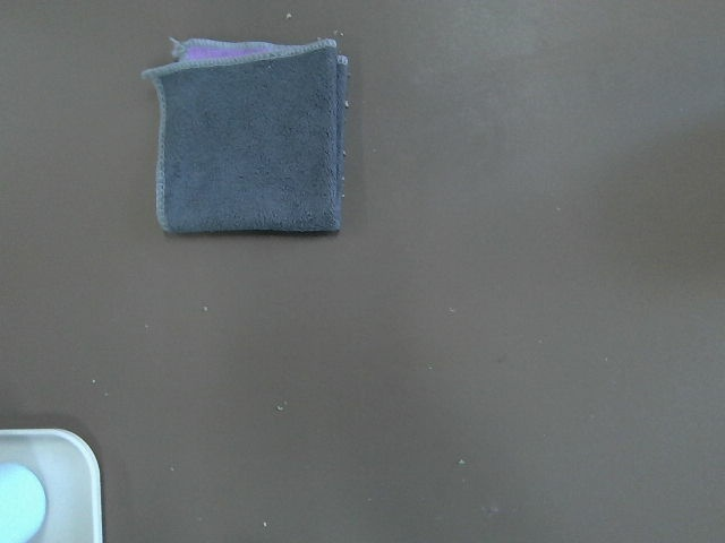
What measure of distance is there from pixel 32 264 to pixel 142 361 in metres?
0.110

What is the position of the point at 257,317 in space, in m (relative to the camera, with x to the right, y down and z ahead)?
(-0.072, 0.032, 0.354)

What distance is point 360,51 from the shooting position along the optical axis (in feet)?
1.155

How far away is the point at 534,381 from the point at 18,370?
1.175 ft

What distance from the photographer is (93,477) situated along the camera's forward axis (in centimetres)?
35.3

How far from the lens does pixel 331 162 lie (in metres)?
0.337

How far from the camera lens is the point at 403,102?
1.138 ft

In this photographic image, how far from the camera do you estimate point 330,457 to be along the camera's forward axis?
0.344 meters

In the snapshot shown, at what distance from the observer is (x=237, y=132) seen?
0.351m

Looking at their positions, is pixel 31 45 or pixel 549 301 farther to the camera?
pixel 31 45

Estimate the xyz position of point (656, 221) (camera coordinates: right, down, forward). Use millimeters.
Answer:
(181, -30, 323)

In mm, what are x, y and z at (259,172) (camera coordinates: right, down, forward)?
(-69, -65, 347)

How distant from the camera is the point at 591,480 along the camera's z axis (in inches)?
12.67

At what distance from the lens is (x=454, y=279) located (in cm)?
33.8

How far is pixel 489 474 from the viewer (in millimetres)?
330

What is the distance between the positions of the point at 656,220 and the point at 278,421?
0.273m

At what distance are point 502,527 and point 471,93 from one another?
10.93 inches

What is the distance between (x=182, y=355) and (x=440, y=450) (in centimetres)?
18.4

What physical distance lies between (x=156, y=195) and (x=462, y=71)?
0.717ft

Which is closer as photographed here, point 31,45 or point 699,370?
point 699,370
